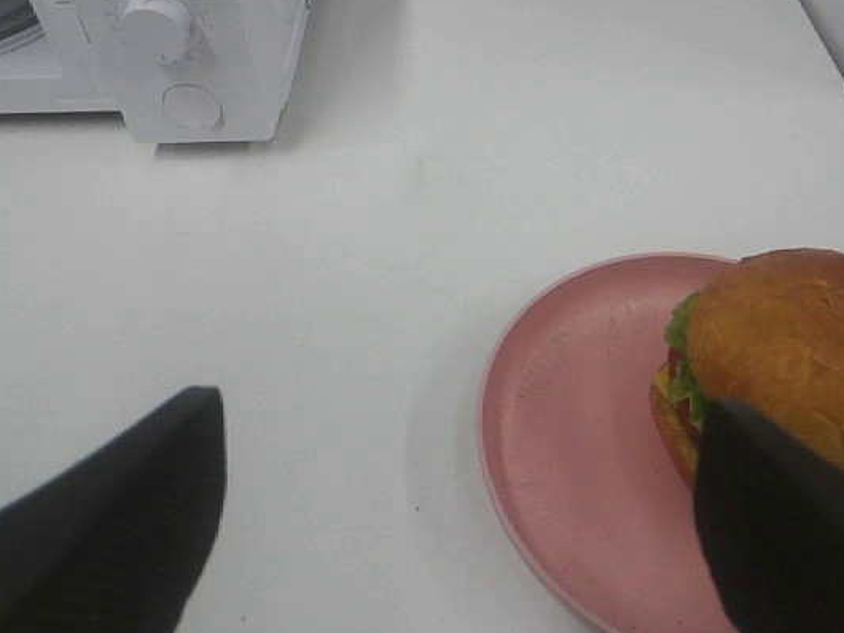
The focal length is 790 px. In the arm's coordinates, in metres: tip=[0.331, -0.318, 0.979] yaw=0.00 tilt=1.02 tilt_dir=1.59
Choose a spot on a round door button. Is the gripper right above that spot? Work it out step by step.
Round door button: pixel (191, 107)
Where the gripper would land: below the image
Gap right in the image ≈ -0.174 m
Gap up in the image ≈ 0.328 m
Image right, in the arm's axes = (cos(yaw), sin(yaw)) = (cos(0.00), sin(0.00)) = (1.000, 0.000)
Image up, in the arm's axes = (-sin(yaw), cos(yaw)) = (0.000, 1.000)
Move = gap right × image right + gap up × image up = -0.174 × (1.000, 0.000) + 0.328 × (0.000, 1.000) = (-0.174, 0.328) m
Goal = tip + move = (0.331, -0.318) + (-0.174, 0.328) = (0.157, 0.010) m
Length of the move = √((-0.174)² + 0.328²) = 0.371 m
Lined up (within 0.02 m)? 0.371 ≥ 0.02, so no
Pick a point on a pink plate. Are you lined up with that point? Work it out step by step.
Pink plate: pixel (591, 500)
Where the gripper would land: below the image
Gap right in the image ≈ 0.054 m
Gap up in the image ≈ 0.079 m
Image right, in the arm's axes = (cos(yaw), sin(yaw)) = (cos(0.00), sin(0.00)) = (1.000, 0.000)
Image up, in the arm's axes = (-sin(yaw), cos(yaw)) = (0.000, 1.000)
Move = gap right × image right + gap up × image up = 0.054 × (1.000, 0.000) + 0.079 × (0.000, 1.000) = (0.054, 0.079) m
Goal = tip + move = (0.331, -0.318) + (0.054, 0.079) = (0.385, -0.239) m
Length of the move = √(0.054² + 0.079²) = 0.096 m
Lined up (within 0.02 m)? 0.096 ≥ 0.02, so no
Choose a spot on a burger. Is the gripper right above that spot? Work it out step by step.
Burger: pixel (808, 334)
Where the gripper would land: below the image
Gap right in the image ≈ 0.129 m
Gap up in the image ≈ 0.109 m
Image right, in the arm's axes = (cos(yaw), sin(yaw)) = (cos(0.00), sin(0.00)) = (1.000, 0.000)
Image up, in the arm's axes = (-sin(yaw), cos(yaw)) = (0.000, 1.000)
Move = gap right × image right + gap up × image up = 0.129 × (1.000, 0.000) + 0.109 × (0.000, 1.000) = (0.129, 0.109) m
Goal = tip + move = (0.331, -0.318) + (0.129, 0.109) = (0.460, -0.209) m
Length of the move = √(0.129² + 0.109²) = 0.169 m
Lined up (within 0.02 m)? 0.169 ≥ 0.02, so no
